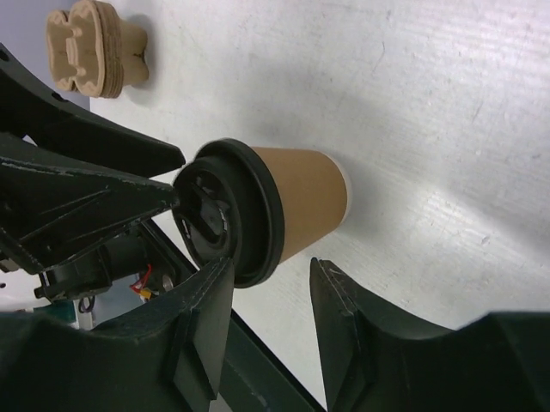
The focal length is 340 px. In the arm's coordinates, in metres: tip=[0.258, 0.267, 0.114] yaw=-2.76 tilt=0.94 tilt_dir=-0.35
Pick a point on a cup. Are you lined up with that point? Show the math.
Cup: at (301, 196)
Spot straight below the gripper: (389, 198)
Offset right in the picture ≈ -0.021 m
Offset up in the picture ≈ 0.009 m
Picture right, in the arm's axes = (cos(yaw), sin(yaw)) = (cos(-2.76), sin(-2.76)) = (-0.928, -0.372)
Picture up, in the arm's axes = (-sin(yaw), cos(yaw)) = (0.372, -0.928)
Move = offset right · picture right + offset up · picture up = -0.021 · (-0.928, -0.372) + 0.009 · (0.372, -0.928) = (0.023, -0.001) m
New position = tip + move = (0.258, 0.267) + (0.023, -0.001) = (0.281, 0.266) m
Distance to move = √(0.023² + (-0.001)²) = 0.023 m
Lined up (within 0.02 m)? 0.023 ≥ 0.02, so no
